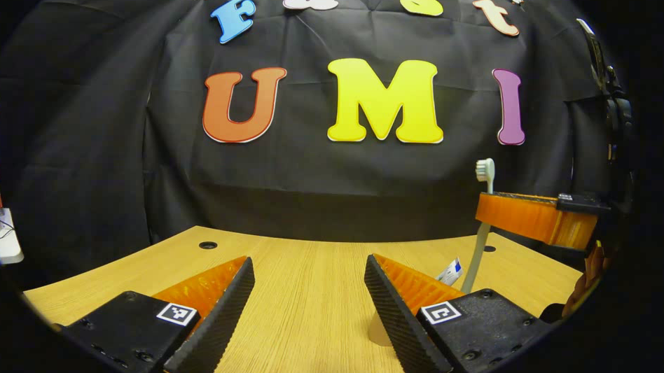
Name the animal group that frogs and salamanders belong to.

Frogs and salamanders are amphibians.

Is point <144, 252> or point <218, 190> the nearer one?

point <144, 252>

Tell me: point <195, 104> or point <427, 259>, which is nearer the camera?

point <427, 259>

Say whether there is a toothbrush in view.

Yes, a toothbrush is standing upright on the right side.

Is point <237, 238> in front of the desk seen at <301, 303>, as seen from the camera? Answer yes or no.

no

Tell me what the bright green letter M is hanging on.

The letter M is actually yellow, and it is on a black cloth backdrop.

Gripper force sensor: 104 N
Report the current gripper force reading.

104 N

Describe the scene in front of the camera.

A pale wooden table stands in front of a black cloth backdrop decorated with colorful letters. Two black and orange gripper fingers reach in from the bottom of the view, and another orange and black gripper is on the right beside a toothbrush. A small white and blue tube is partly visible behind the right finger.

